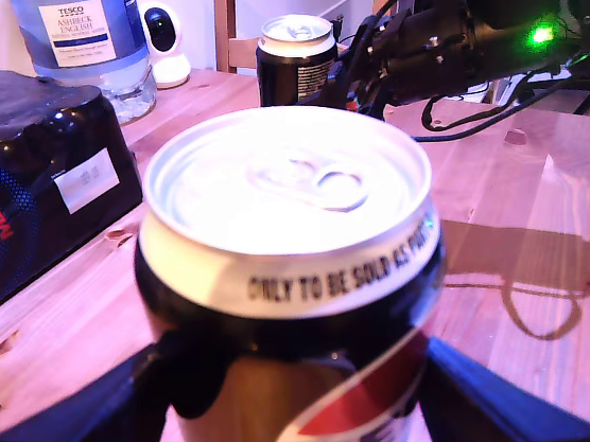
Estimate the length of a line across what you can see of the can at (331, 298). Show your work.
Physical size: about 5.8 cm
Edge pixels: (142, 298), (436, 298)
Size in the image = 436 - 142 = 294 px
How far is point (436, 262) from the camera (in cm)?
9.3
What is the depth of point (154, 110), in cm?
69.8
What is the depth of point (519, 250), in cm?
40.8
